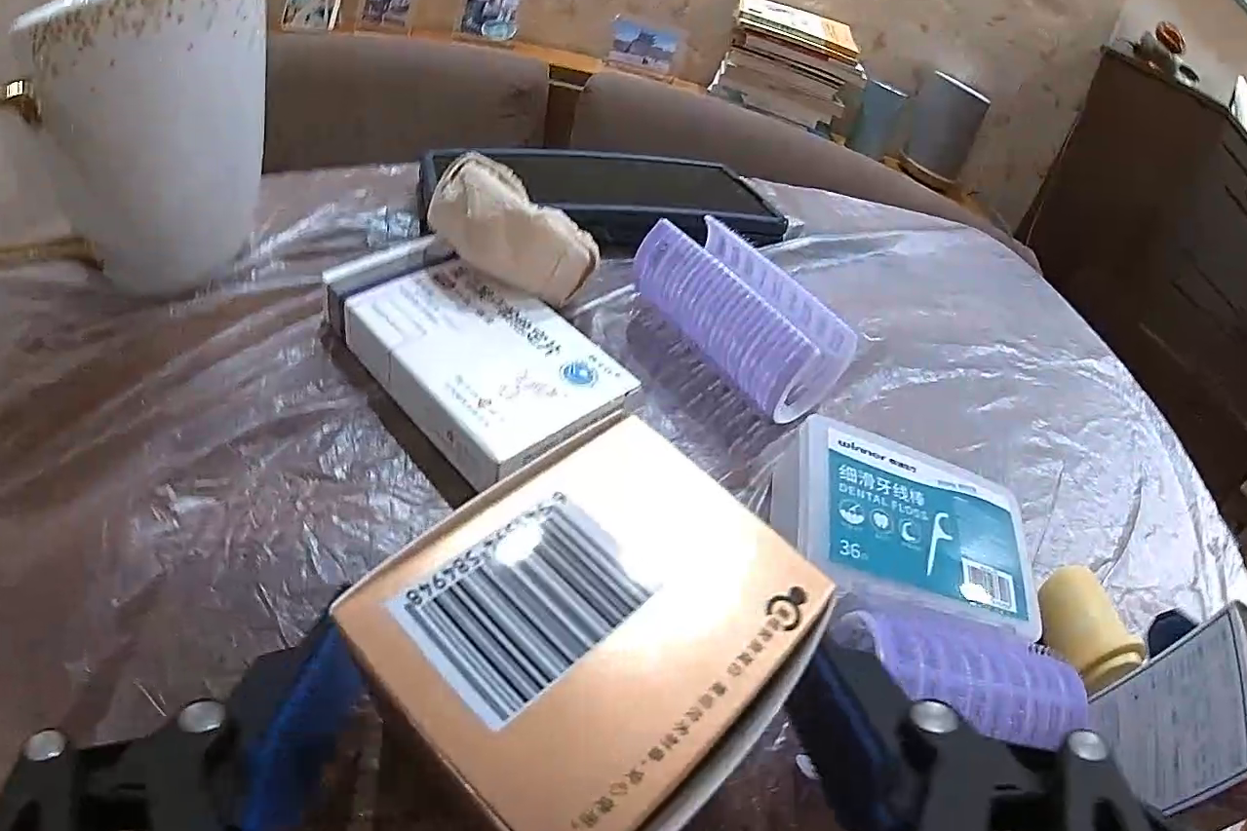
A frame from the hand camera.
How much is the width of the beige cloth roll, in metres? 0.027
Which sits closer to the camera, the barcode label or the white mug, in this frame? barcode label
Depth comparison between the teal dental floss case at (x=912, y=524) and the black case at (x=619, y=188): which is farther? black case
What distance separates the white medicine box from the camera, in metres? 0.151
